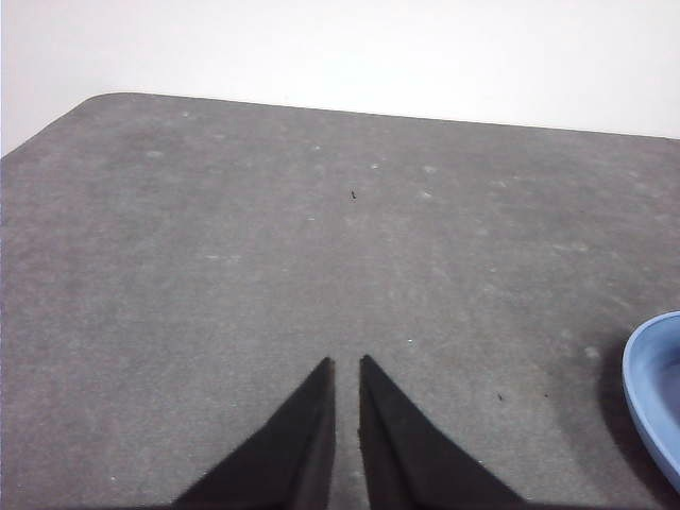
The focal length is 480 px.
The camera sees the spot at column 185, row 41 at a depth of 25.6 inches.
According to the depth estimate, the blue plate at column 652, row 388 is 11.5 inches from the camera.
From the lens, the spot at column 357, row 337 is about 12.1 inches away.
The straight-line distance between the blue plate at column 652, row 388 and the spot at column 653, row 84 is 23.9 inches.
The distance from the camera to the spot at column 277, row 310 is 12.7 inches.
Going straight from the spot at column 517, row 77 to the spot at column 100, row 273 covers 24.3 inches.
